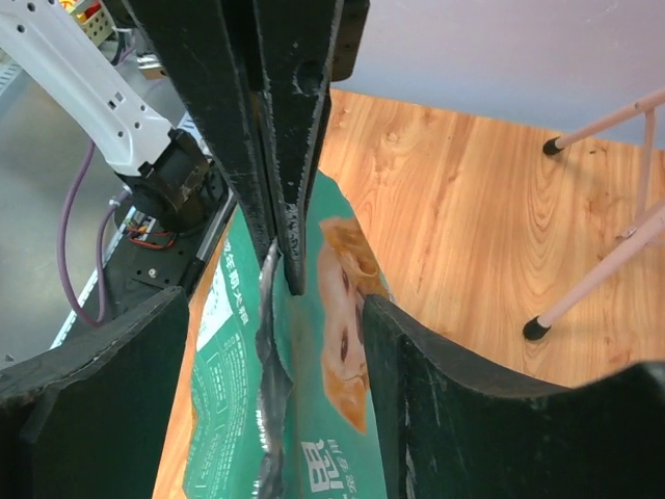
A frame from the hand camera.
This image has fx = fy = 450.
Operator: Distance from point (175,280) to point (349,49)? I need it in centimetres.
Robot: 43.6 centimetres.
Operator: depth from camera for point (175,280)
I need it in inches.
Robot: 20.7 inches.
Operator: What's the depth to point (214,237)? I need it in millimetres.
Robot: 562 millimetres.
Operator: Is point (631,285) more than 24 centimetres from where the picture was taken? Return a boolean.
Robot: True
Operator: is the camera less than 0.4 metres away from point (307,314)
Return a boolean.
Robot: True
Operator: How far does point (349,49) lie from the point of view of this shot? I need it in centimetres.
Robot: 15.3 centimetres.
